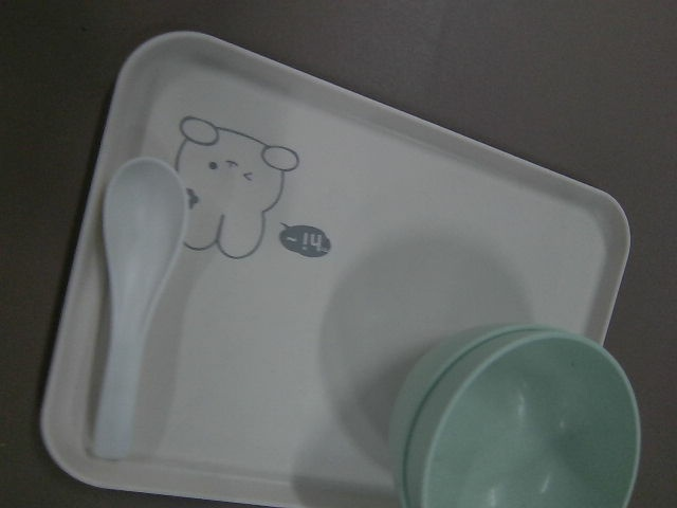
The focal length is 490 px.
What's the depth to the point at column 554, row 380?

roughly 26.8 cm

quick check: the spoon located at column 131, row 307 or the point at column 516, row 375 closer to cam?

the spoon located at column 131, row 307

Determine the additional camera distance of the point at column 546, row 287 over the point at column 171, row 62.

roughly 7.9 cm

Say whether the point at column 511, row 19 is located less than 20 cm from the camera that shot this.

nope

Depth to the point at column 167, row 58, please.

roughly 22.6 cm

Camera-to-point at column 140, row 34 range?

roughly 22.7 cm

